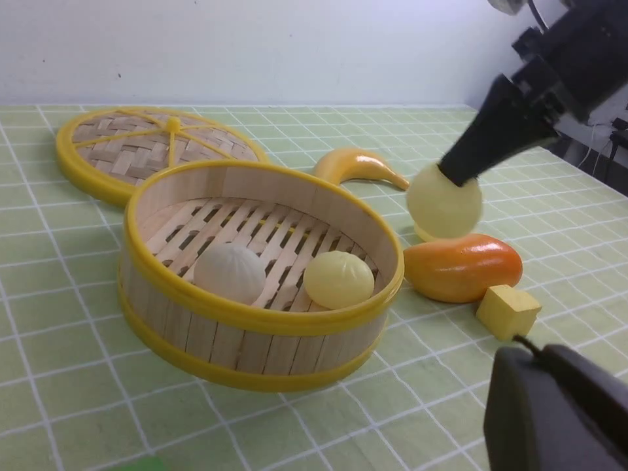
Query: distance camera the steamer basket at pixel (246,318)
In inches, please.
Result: 14.5
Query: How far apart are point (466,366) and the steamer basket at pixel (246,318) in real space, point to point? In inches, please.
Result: 7.9
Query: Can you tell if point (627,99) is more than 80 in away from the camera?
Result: no
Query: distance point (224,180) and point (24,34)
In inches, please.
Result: 11.9
